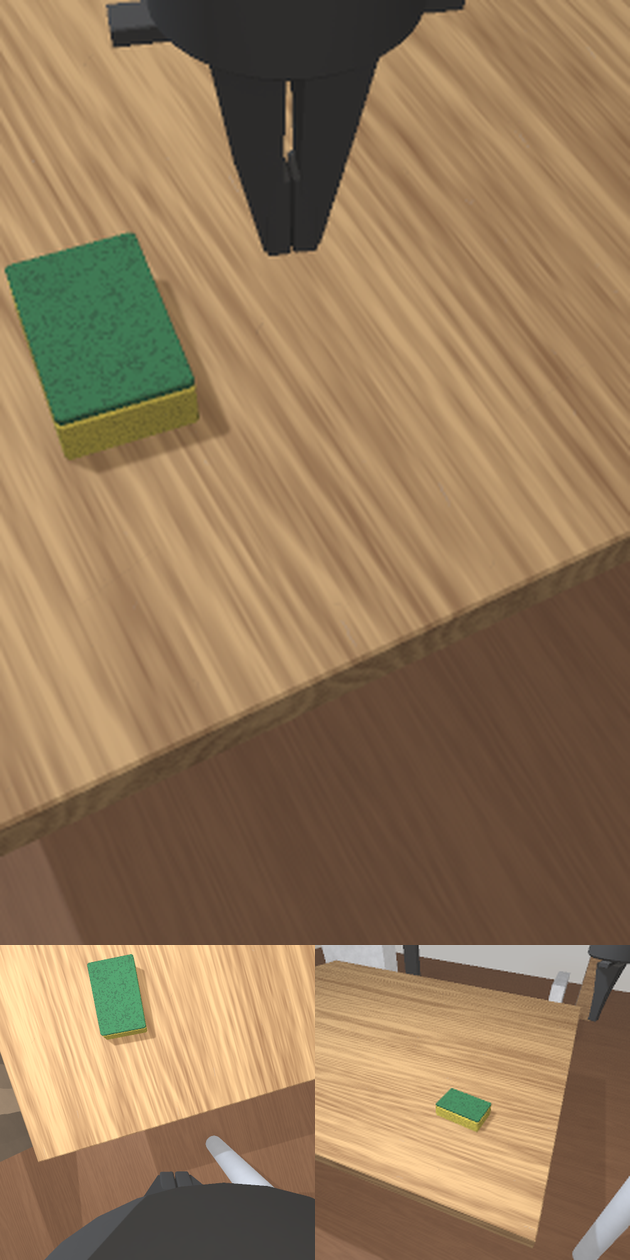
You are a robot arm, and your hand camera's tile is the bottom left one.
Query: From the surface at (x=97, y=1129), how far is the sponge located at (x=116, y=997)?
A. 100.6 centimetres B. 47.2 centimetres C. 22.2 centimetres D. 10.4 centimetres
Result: C
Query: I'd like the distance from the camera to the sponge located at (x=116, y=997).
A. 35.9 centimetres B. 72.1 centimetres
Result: A
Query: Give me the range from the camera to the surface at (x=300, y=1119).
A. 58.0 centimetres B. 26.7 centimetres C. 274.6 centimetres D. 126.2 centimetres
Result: D
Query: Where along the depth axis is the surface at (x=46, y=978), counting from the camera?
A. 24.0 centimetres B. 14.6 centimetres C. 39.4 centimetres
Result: C
